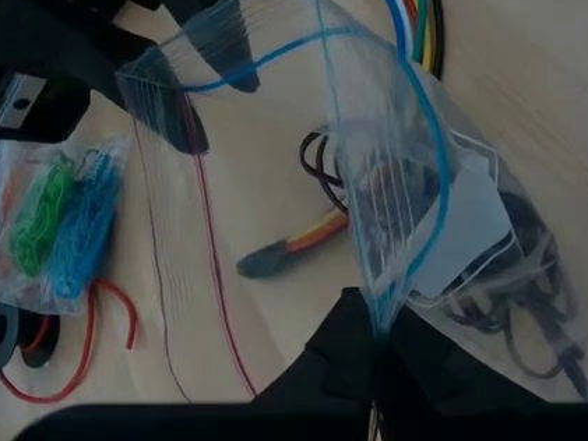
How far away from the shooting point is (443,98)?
0.778 ft

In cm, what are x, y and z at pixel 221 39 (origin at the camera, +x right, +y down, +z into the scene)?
(-2.2, -5.5, 14.2)

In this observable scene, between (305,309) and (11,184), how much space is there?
26.8 centimetres

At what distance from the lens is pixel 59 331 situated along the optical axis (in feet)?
1.377

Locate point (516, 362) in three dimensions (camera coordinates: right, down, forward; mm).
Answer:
(98, 63, 191)

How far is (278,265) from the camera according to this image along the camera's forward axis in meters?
0.275

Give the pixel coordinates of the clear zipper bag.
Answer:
(426, 183)

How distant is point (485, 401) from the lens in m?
0.055

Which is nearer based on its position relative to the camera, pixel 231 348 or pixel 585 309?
pixel 585 309

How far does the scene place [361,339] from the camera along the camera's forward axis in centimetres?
7.6

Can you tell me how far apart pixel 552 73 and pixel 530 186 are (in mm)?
56

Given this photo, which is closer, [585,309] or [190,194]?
[585,309]

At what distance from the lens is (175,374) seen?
32.1 cm

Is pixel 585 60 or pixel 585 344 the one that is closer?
pixel 585 344

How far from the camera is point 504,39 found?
0.224 meters

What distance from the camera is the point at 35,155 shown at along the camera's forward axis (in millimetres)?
388

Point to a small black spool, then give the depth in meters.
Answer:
(7, 332), 0.405 meters

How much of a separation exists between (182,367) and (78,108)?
0.184 m

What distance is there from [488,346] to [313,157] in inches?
5.90

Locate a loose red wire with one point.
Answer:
(87, 348)
